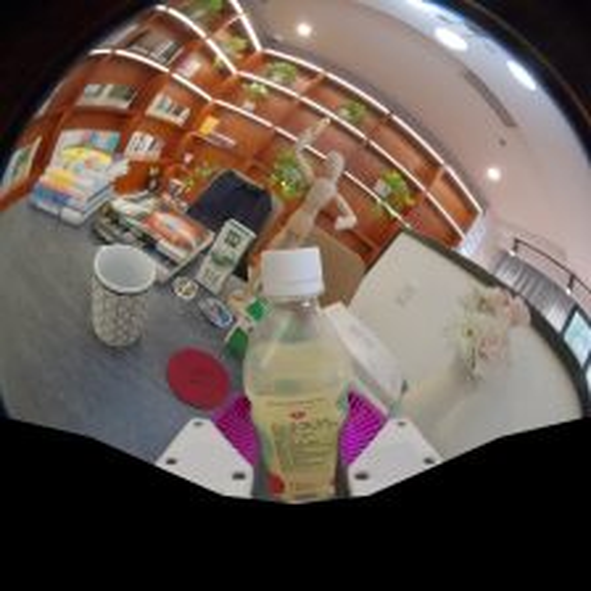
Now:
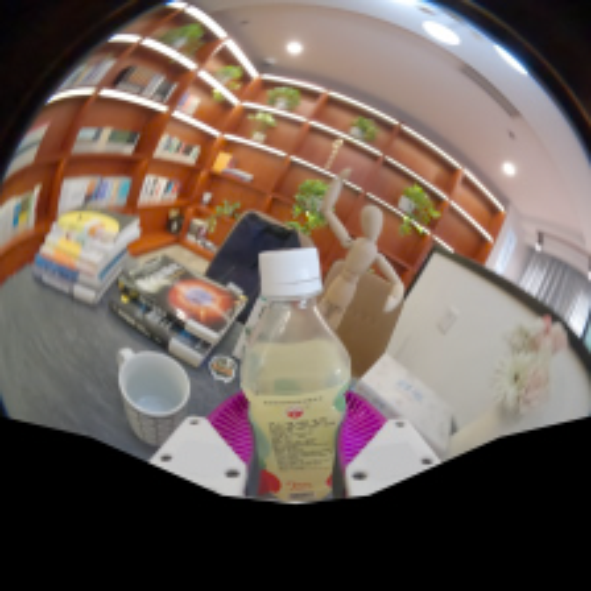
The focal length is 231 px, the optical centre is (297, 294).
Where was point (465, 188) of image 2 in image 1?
[444, 183]
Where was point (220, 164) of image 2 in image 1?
[206, 128]
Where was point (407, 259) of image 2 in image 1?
[375, 241]
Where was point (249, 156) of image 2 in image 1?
[236, 123]
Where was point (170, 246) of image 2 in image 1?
hidden
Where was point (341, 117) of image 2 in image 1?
[333, 98]
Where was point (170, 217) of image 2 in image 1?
[149, 175]
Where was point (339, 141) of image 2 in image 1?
[326, 119]
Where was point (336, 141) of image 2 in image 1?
[323, 119]
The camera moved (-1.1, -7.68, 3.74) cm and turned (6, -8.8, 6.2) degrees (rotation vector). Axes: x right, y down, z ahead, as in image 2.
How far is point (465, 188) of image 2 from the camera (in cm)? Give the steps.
Match in image 1: (444, 183)
Lens distortion: too large to triangulate
Estimated depth ≈ 180.1 cm
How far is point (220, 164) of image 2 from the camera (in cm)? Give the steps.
Match in image 1: (206, 128)
Lens distortion: too large to triangulate
Estimated depth ≈ 203.9 cm
